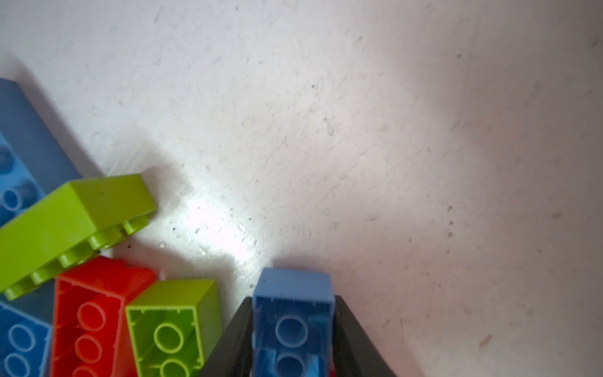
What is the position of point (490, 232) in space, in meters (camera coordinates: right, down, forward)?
(0.089, 0.019, 0.093)

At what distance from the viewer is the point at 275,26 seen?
8.9 cm

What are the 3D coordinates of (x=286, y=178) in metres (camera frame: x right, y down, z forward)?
(-0.001, -0.004, 0.098)

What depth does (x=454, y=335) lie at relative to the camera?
101 millimetres

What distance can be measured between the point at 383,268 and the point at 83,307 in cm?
13.6

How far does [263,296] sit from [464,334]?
10.0 cm

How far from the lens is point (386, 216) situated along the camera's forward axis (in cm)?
9.7

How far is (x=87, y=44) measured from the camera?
9.8cm

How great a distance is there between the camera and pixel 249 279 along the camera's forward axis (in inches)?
4.22

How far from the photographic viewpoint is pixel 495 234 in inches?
3.67

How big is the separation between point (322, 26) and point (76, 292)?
15.2 cm

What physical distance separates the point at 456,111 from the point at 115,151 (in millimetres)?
156

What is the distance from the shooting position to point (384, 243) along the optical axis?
0.323ft

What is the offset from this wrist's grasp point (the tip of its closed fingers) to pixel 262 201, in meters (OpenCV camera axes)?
(-0.012, -0.044, 0.006)

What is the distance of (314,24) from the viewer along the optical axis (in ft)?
0.289

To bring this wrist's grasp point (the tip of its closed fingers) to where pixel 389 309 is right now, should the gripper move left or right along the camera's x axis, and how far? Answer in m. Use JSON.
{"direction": "right", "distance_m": 0.050}

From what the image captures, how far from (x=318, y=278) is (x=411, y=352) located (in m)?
0.063

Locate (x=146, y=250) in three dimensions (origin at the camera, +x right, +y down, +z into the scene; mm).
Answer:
(-75, 31, 110)

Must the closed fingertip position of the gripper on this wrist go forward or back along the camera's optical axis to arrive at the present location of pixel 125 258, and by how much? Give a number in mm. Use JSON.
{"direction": "forward", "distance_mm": 18}

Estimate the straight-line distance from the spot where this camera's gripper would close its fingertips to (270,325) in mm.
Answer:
15

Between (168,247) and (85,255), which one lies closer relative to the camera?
(85,255)

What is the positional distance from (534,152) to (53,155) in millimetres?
215

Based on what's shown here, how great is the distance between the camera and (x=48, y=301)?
3.98 inches
